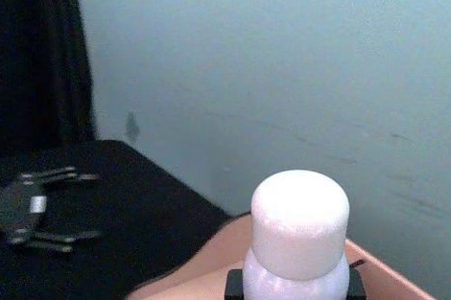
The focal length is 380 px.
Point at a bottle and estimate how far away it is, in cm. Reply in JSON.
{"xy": [296, 266], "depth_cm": 12.1}
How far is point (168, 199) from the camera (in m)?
0.660
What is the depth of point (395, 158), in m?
0.389
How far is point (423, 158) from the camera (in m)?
0.367
